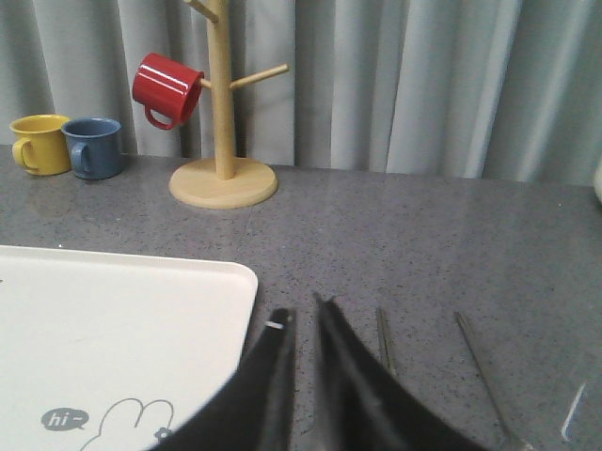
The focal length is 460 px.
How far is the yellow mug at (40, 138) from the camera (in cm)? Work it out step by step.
Actual span ≈ 9.2 cm
Opposite edges: (39, 114), (42, 175)
Apparent span = √((42 - 39)² + (175 - 114)²) = 61 px
Distance = focal length · actual span / apparent span = 460 · 9.2 / 61 = 69.4 cm
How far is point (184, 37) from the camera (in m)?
0.674
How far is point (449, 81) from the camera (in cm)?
66.0
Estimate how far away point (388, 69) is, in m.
0.656
